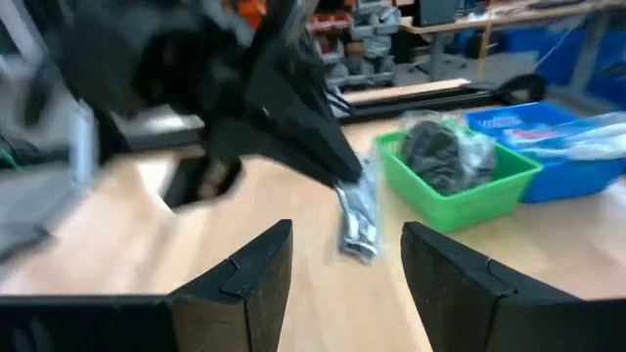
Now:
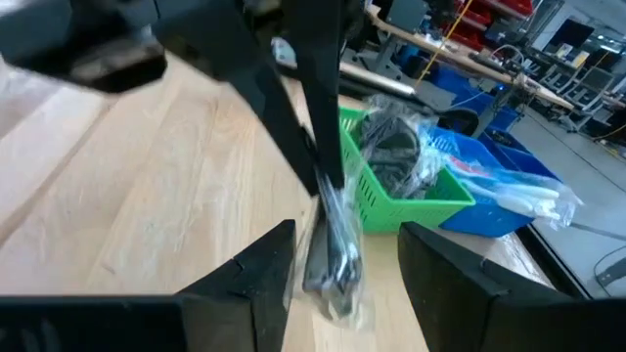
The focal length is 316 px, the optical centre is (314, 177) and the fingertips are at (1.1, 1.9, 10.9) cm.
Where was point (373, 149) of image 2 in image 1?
[420, 160]
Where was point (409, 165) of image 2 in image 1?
[455, 160]
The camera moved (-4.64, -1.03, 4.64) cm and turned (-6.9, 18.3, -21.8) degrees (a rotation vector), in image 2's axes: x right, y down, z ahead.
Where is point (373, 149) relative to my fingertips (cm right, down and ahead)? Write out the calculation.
Match in image 1: (420, 160)
Lens distortion: small
With the camera's turn undone = (420, 160) rotated by (6.9, -18.3, 21.8) degrees = (324, 144)
Shift in x = 324 - 373 = -49 px
Pixels from centre = 324 - 314 = 10 px
Depth = (focal length · move right - pixels from centre · move ahead) / shift = (316 · (-4.64) - 10 · 4.64) / (-49) = (-1466.24 - 46.4) / (-49) = -1512.64 / (-49) = 30.9 cm
Right of the camera = (x - centre x) · depth / focal length = (373 - 314) · 30.9 / 316 = 5.8 cm
Down from the camera = (y - centre y) · depth / focal length = (149 - 177) · 30.9 / 316 = -2.7 cm
Offset = (right, down, depth) - fingertips = (5.8, -2.7, 30.9) - (1.1, 1.9, 10.9) = (4.7, -4.6, 20.0) cm
Between the fingers? no
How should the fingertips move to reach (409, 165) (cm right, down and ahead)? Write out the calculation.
Match in image 1: (455, 160)
Lens distortion: small
With the camera's turn undone = (455, 160) rotated by (6.9, -18.3, 21.8) degrees = (352, 157)
Shift in x = 352 - 409 = -57 px
Pixels from centre = 352 - 314 = 38 px
Depth = (focal length · move right - pixels from centre · move ahead) / shift = (316 · (-4.64) - 38 · 4.64) / (-57) = (-1466.24 - 176.32) / (-57) = -1642.56 / (-57) = 28.8 cm
Right of the camera = (x - centre x) · depth / focal length = (409 - 314) · 28.8 / 316 = 8.7 cm
Down from the camera = (y - centre y) · depth / focal length = (165 - 177) · 28.8 / 316 = -1.1 cm
Offset = (right, down, depth) - fingertips = (8.7, -1.1, 28.8) - (1.1, 1.9, 10.9) = (7.6, -3.0, 17.9) cm
Between the fingers? no
